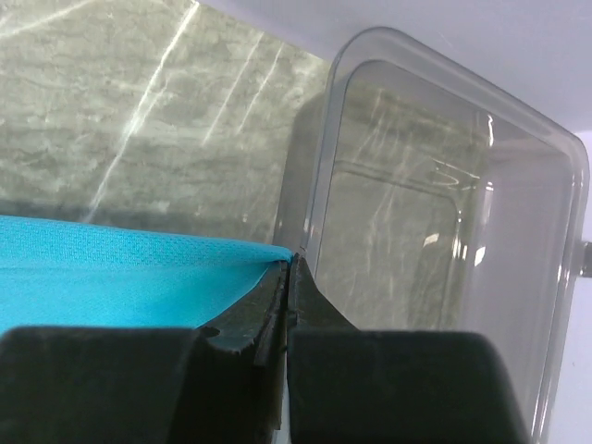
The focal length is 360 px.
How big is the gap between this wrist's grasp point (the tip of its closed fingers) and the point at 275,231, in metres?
0.126

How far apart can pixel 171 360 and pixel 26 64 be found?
22.4cm

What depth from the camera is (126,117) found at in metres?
0.214

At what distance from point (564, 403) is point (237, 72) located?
1.327 ft

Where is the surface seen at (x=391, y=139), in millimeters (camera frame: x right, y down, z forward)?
(79, -73, 326)

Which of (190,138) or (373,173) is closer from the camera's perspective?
(190,138)

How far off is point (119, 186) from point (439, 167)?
0.290 metres

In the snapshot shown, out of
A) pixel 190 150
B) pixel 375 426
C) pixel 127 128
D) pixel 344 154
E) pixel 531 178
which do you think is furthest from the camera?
pixel 531 178

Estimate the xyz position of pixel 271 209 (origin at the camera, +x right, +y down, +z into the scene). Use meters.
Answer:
(-0.024, -0.008, 0.270)

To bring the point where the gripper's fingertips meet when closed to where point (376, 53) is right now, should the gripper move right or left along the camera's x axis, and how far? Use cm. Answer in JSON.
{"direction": "right", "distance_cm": 4.6}

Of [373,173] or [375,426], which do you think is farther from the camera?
[373,173]

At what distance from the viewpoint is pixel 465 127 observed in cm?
38.1

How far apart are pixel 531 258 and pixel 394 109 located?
211 mm

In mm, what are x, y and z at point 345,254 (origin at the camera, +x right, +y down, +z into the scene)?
(36, 30, 311)

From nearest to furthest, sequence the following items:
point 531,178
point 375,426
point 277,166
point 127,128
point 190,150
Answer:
1. point 375,426
2. point 127,128
3. point 190,150
4. point 277,166
5. point 531,178

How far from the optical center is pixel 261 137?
0.853 feet

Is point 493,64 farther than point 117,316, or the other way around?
point 493,64

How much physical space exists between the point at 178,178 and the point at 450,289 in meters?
0.306

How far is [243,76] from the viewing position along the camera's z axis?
0.816 feet

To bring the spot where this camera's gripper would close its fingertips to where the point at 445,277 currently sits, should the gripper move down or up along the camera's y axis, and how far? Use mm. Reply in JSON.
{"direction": "down", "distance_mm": 42}

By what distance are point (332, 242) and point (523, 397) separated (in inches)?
10.01

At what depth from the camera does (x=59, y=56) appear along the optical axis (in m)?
0.194

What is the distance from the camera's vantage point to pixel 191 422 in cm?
3.4

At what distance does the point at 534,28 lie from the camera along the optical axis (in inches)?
8.21

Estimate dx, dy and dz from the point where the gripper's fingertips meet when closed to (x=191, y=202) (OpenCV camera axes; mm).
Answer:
(-68, -30, 90)

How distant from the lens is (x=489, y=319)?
15.50 inches

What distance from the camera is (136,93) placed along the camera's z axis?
0.215m
